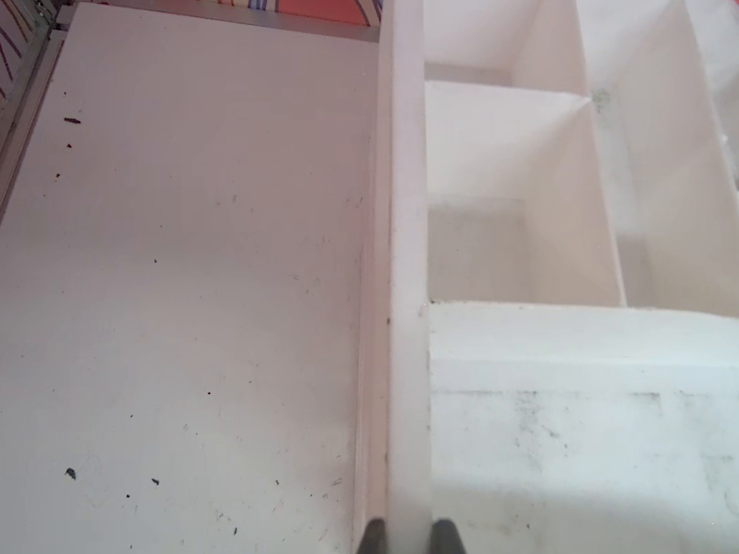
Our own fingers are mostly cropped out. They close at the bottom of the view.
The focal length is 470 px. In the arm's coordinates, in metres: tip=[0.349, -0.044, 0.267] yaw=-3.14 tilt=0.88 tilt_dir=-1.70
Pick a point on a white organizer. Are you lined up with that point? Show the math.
White organizer: pixel (619, 395)
Where the gripper would land, going straight down: (407, 548)
Error right in the image ≈ 0.083 m
Error up in the image ≈ 0.040 m
Image right, in the arm's axes = (cos(yaw), sin(yaw)) = (cos(-3.14), sin(-3.14)) = (-1.000, -0.002)
Image up, in the arm's axes = (-sin(yaw), cos(yaw)) = (0.002, -1.000)
Move = error right × image right + error up × image up = 0.083 × (-1.000, -0.002) + 0.040 × (0.002, -1.000) = (-0.083, -0.040) m
Target = tip + move = (0.349, -0.044) + (-0.083, -0.040) = (0.266, -0.084) m
Length of the move = √((-0.083)² + (-0.040)²) = 0.092 m
Lined up (within 0.02 m)? 0.092 ≥ 0.02, so no
